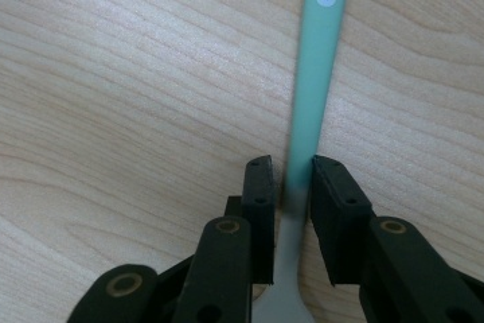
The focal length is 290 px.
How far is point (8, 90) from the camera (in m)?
0.106
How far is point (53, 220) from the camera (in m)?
0.110
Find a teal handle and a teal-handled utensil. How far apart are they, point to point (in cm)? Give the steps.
Teal handle: pixel (321, 18), depth ≈ 10.1 cm
Teal-handled utensil: pixel (280, 307), depth ≈ 10.2 cm
Offset in the image plane ≈ 10.2 cm
Depth offset = 10.2 - 10.1 = 0.1 cm
Total distance = sqrt(offset in the image plane^2 + depth offset^2) = sqrt(10.2^2 + 0.1^2) = 10.2 cm
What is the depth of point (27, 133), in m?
0.108
